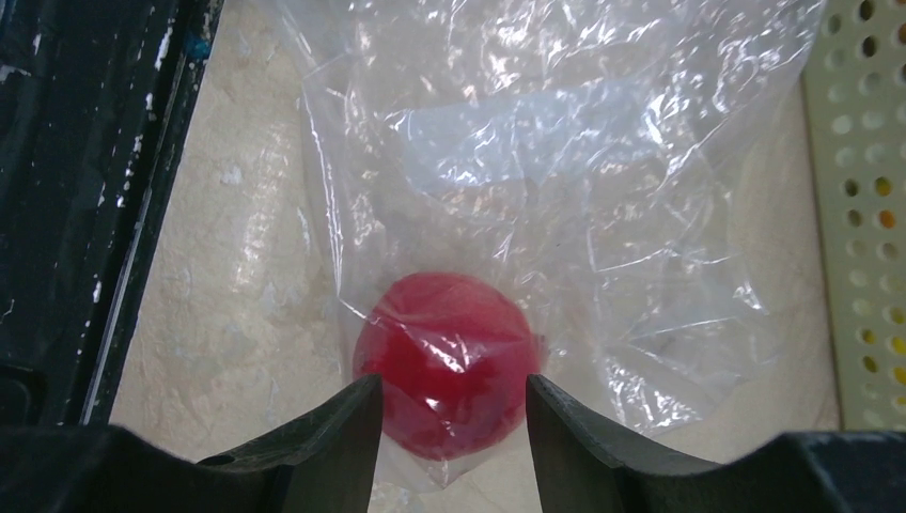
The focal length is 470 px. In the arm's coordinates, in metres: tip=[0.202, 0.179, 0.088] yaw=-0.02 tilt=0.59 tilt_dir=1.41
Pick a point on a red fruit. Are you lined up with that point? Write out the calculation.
Red fruit: at (448, 346)
Where the gripper would land: (451, 365)
Error right in the image ≈ -0.001 m
Error up in the image ≈ 0.006 m
Image right, in the arm's axes = (cos(yaw), sin(yaw)) = (cos(-0.02), sin(-0.02)) = (1.000, -0.020)
Image up, in the arm's axes = (-sin(yaw), cos(yaw)) = (0.020, 1.000)
Move = error right × image right + error up × image up = -0.001 × (1.000, -0.020) + 0.006 × (0.020, 1.000) = (-0.001, 0.006) m
New position = tip + move = (0.202, 0.179) + (-0.001, 0.006) = (0.201, 0.185) m
Length of the move = √((-0.001)² + 0.006²) = 0.006 m
Lined up (within 0.02 m)? 0.006 < 0.02, so yes
